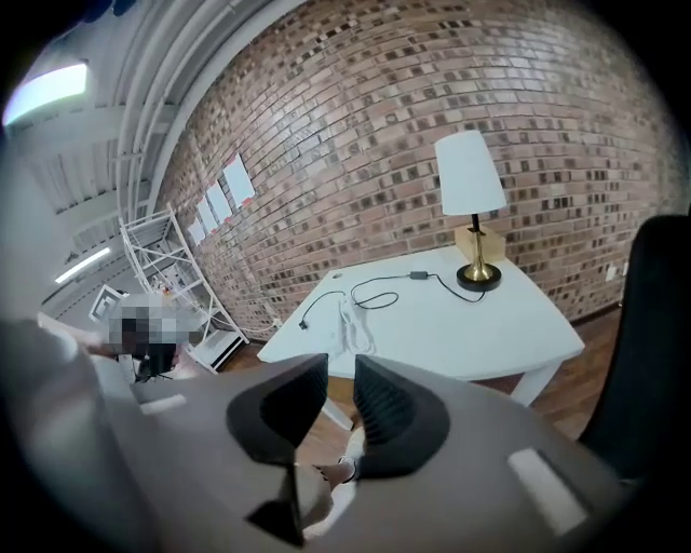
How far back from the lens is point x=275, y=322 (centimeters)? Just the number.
141.4

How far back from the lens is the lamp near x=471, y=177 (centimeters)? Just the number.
26.1

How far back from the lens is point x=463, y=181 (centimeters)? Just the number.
27.7

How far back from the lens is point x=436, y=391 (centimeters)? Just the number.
5.6

